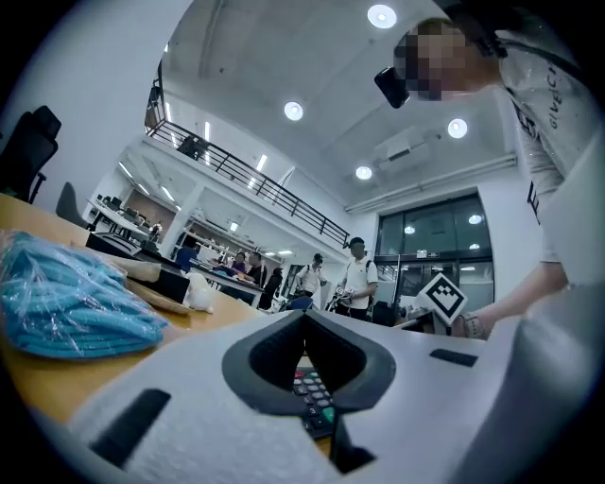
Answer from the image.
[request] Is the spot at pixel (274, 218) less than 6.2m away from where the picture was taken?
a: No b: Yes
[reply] b
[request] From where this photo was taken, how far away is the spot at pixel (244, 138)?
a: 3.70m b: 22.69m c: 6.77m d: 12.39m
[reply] a
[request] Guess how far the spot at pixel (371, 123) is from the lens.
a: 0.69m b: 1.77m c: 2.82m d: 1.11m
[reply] c
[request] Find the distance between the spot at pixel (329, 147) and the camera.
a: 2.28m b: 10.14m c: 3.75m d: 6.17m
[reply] c
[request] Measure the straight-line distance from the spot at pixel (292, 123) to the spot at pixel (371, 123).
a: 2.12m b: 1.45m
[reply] a
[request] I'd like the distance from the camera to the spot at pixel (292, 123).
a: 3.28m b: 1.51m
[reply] a
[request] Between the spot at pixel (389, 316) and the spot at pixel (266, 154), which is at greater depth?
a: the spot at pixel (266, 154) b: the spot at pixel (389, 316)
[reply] a
